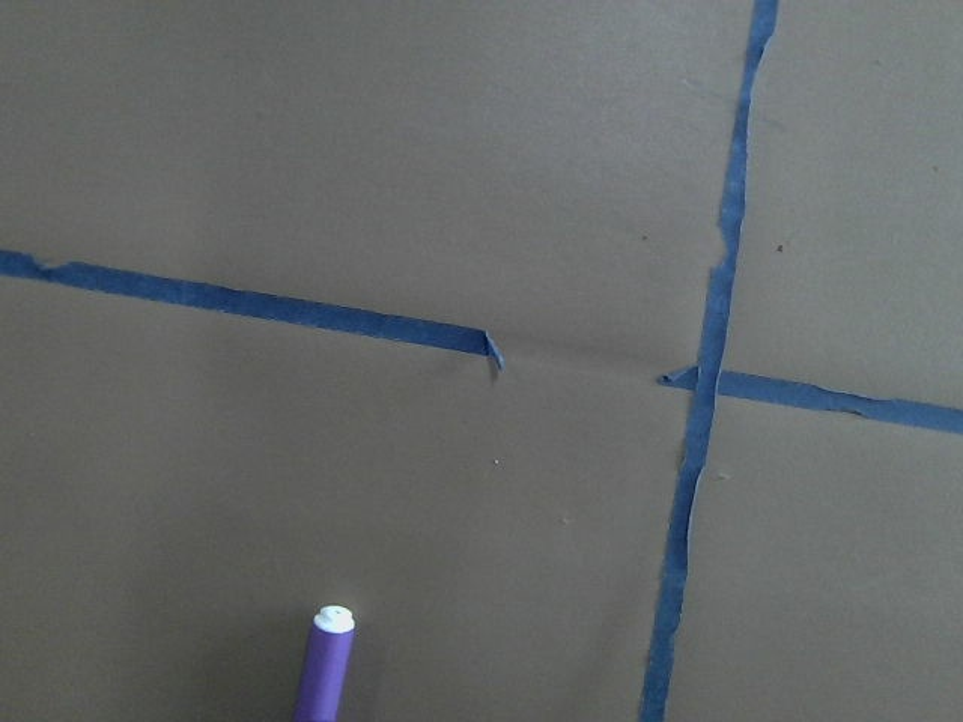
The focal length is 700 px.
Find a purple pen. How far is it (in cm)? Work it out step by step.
Location: (333, 630)
Edge pixels: (304, 661), (345, 669)
Size in the image = √((345 - 304)² + (669 - 661)²) = 42 px
True size ≈ 1.6 cm
Depth = focal length · true size / size in the image = 700 · 1.6 / 42 = 26.7 cm
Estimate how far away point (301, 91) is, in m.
0.281
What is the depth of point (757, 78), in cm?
28.6
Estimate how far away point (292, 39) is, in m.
0.282
